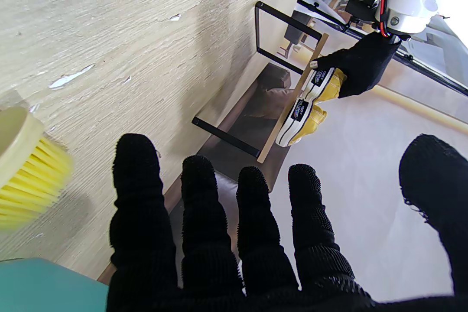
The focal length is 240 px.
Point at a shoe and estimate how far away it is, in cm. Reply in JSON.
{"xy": [323, 83], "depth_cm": 41.7}
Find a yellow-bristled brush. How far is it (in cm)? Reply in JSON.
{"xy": [21, 164], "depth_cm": 15.0}
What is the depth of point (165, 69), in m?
0.311
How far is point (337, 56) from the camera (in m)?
0.397
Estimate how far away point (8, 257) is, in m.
0.212
